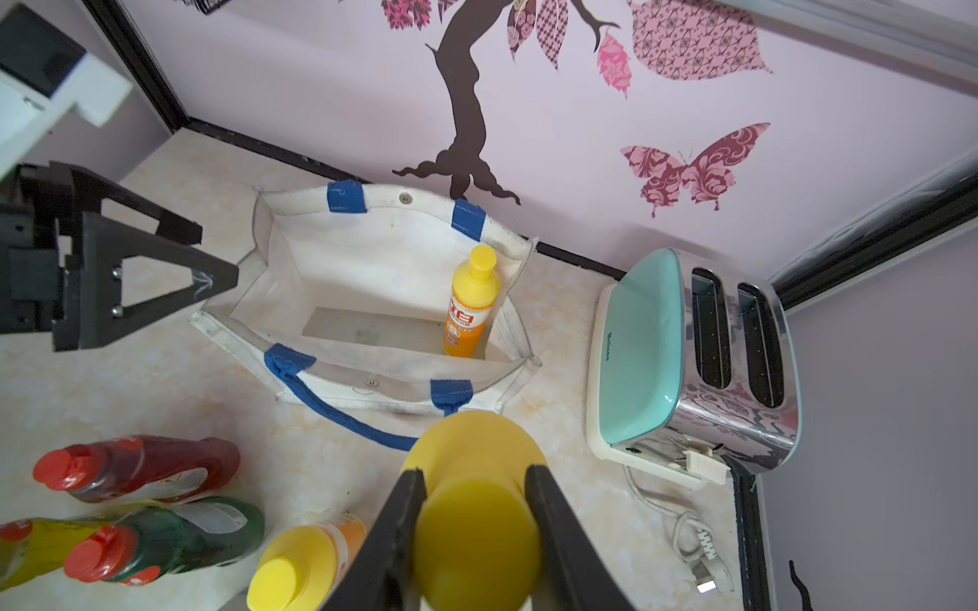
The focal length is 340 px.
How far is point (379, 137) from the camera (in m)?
0.624
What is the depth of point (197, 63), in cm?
59.4
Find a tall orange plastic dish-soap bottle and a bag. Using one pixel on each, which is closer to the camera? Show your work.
Tall orange plastic dish-soap bottle: pixel (477, 278), depth ≈ 35.8 cm
Bag: pixel (334, 310), depth ≈ 54.6 cm
Depths: 35.8 < 54.6
Answer: tall orange plastic dish-soap bottle
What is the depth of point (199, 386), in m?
0.470
